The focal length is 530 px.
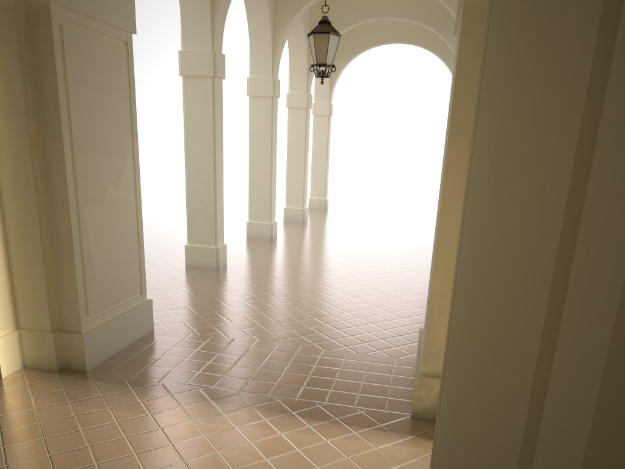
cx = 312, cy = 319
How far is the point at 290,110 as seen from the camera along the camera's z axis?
55.8ft

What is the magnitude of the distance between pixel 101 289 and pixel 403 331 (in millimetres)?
4007

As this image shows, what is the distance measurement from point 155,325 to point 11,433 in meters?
2.96

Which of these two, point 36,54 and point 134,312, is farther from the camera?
point 134,312

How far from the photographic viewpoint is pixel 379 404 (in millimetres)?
5383

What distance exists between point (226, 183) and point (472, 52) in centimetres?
3021

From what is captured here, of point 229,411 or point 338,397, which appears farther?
point 338,397

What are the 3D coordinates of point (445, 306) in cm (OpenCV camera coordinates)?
(121, -12, 483)

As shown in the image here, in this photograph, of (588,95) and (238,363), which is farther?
(238,363)

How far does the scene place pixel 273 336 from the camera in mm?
7166

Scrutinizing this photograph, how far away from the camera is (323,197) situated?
2141 centimetres

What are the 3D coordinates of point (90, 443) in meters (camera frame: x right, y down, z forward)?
(-1.86, 1.03, 4.49)

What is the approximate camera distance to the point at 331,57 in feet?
25.0

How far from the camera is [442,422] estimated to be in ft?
4.93

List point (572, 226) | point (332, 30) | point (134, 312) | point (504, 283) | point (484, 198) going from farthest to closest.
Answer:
point (332, 30)
point (134, 312)
point (484, 198)
point (504, 283)
point (572, 226)

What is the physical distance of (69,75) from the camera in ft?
16.9

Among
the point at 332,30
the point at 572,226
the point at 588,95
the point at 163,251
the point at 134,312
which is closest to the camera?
the point at 588,95

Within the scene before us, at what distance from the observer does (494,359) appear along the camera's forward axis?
2.21ft

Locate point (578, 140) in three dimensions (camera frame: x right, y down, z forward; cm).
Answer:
(19, -13, 39)

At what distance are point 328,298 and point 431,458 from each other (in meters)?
7.28

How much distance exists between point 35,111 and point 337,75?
16.9 meters

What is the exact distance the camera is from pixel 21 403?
508cm

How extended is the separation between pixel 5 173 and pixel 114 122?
1294 mm
